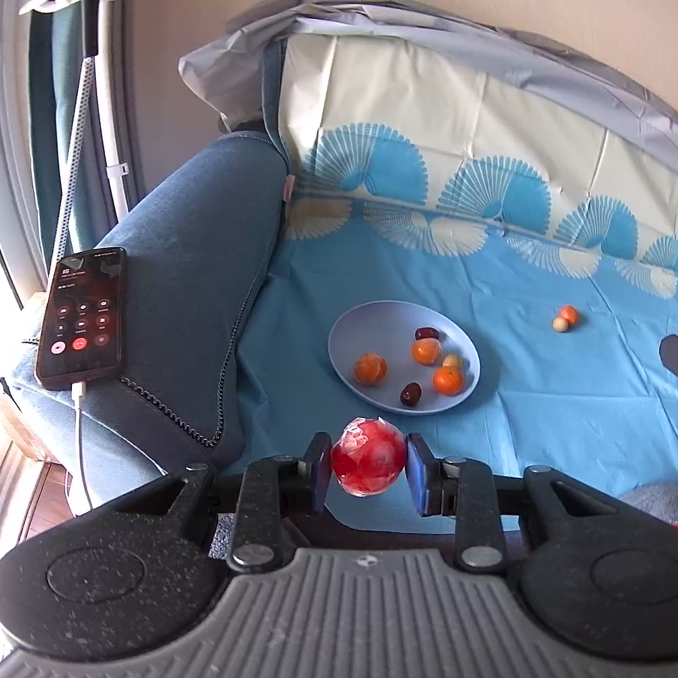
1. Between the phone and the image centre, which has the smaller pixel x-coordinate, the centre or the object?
the object
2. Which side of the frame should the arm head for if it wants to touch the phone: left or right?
left
